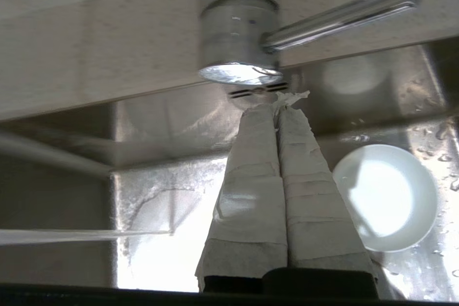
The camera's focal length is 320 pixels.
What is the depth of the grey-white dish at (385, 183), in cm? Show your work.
Real span ≈ 13.0 cm
Endpoints: (368, 145), (413, 245)
Span in pixels = √((413 − 368)² + (245 − 145)²) = 110 px
Depth = focal length × real span ÷ span in pixels = 320 × 13.0 ÷ 110 = 37.8 cm
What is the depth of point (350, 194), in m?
0.41
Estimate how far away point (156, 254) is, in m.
0.43
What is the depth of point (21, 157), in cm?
31.2
